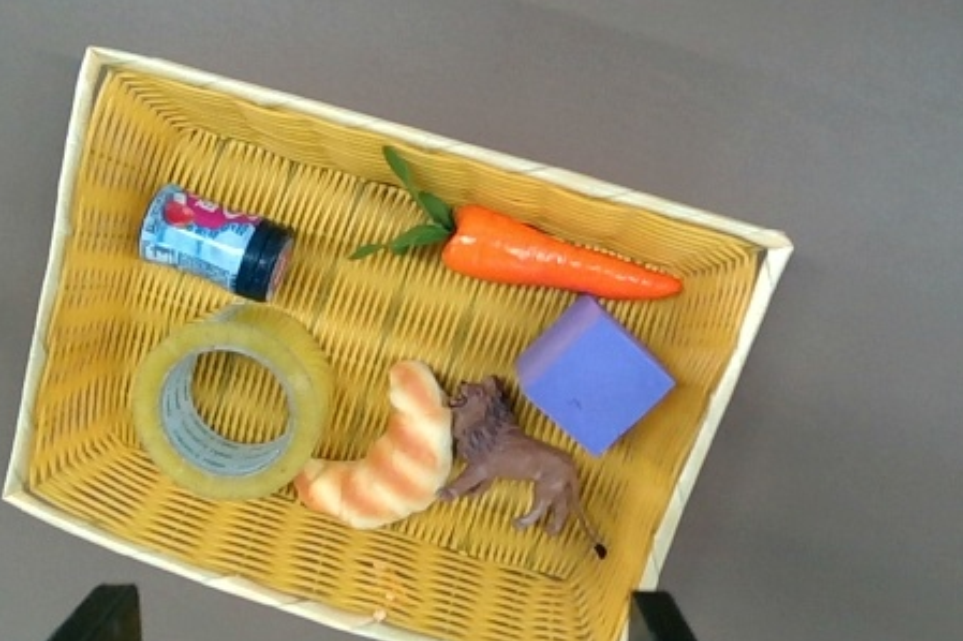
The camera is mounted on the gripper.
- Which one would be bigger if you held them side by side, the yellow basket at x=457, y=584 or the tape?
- The yellow basket.
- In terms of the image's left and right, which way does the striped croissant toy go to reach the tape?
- Left.
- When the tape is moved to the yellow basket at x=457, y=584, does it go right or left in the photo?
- Right.
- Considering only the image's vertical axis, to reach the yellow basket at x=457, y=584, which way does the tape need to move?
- Down.
